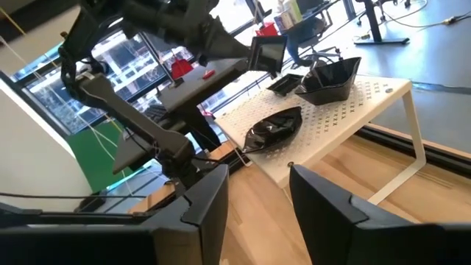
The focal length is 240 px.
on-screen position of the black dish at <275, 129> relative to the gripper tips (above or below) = above
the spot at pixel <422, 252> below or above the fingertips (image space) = below
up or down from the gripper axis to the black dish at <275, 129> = down
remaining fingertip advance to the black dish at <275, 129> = 22.2 cm
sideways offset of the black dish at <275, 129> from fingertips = 3.9 cm right
